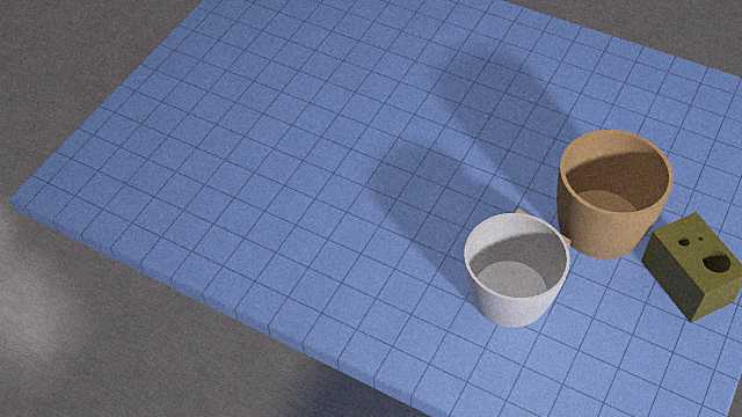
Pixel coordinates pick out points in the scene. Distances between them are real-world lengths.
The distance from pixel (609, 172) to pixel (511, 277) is 8 inches.
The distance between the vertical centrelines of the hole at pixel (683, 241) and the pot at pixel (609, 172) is 4 inches.
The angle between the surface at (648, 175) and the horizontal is 85 degrees.
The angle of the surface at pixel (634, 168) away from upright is 6 degrees.
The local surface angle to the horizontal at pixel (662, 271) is 90 degrees.
